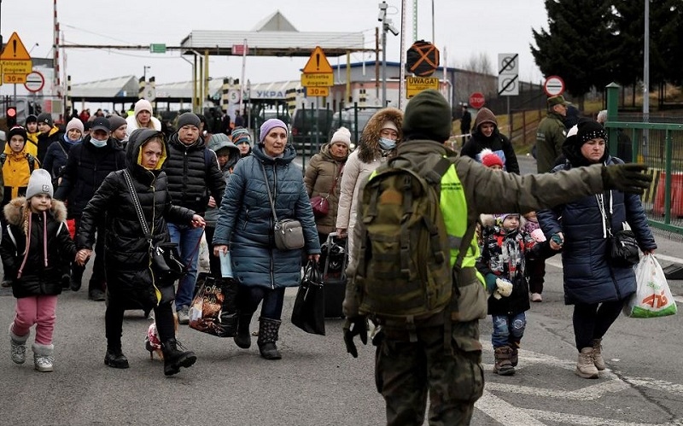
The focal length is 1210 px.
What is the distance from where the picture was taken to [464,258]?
5.20 metres

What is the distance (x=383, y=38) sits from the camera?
3262 cm

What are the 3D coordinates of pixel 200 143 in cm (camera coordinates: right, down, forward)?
(-127, -62, 1088)

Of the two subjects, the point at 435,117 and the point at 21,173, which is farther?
the point at 21,173

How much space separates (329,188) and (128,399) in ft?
12.7

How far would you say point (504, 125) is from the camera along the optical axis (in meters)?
65.3

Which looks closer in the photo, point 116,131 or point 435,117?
point 435,117

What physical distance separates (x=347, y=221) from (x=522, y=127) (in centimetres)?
4862

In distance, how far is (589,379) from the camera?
832 centimetres

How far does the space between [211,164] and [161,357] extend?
7.94ft

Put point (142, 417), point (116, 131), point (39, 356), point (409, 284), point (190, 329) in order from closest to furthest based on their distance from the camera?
point (409, 284), point (142, 417), point (39, 356), point (190, 329), point (116, 131)

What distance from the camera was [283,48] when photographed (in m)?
60.0

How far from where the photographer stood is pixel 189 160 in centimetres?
1083

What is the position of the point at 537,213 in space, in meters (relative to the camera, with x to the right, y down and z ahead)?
(1.37, 0.00, 8.42)

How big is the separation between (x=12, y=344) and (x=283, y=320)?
289cm

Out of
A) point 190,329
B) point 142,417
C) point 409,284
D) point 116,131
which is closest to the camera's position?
point 409,284

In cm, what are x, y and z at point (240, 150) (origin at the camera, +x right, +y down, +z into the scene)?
(-108, -67, 1292)

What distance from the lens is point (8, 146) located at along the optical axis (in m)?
13.9

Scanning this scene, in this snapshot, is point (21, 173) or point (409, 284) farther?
point (21, 173)

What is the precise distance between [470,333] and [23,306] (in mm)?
4491

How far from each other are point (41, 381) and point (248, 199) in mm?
2019

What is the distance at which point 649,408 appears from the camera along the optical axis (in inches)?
293

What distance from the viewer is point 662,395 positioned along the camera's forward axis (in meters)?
7.82
